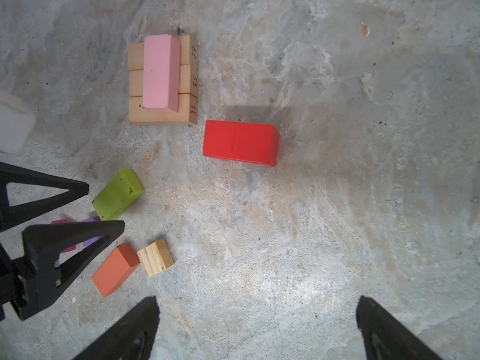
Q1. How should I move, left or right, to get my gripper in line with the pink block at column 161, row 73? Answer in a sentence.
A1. Relative to the end effector, the pink block at column 161, row 73 falls on the left.

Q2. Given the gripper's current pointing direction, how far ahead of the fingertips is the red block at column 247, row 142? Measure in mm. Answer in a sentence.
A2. To be level with the red block at column 247, row 142, the gripper must still advance 104 mm.

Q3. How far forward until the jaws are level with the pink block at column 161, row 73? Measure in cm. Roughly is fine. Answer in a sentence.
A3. The axial distance from the jaws to the pink block at column 161, row 73 is 15 cm.

